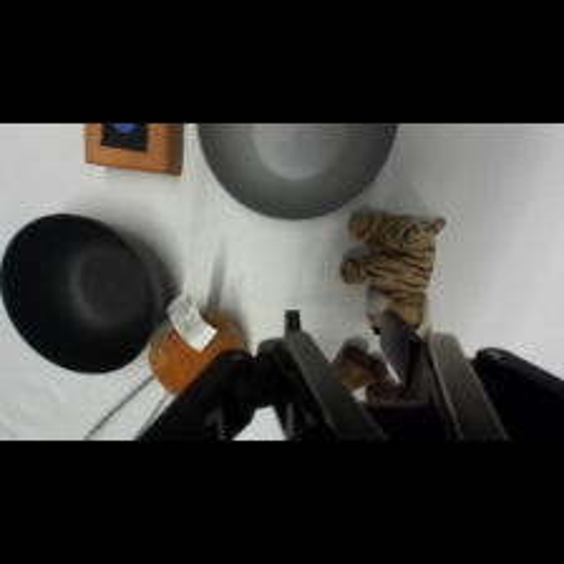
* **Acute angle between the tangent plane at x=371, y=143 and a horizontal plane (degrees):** 60 degrees
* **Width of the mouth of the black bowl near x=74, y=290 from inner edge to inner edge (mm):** 165 millimetres
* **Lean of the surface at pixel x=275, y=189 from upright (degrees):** 40 degrees
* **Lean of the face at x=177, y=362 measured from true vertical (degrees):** 82 degrees
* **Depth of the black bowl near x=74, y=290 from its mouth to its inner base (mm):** 59 millimetres
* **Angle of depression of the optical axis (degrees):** 76 degrees
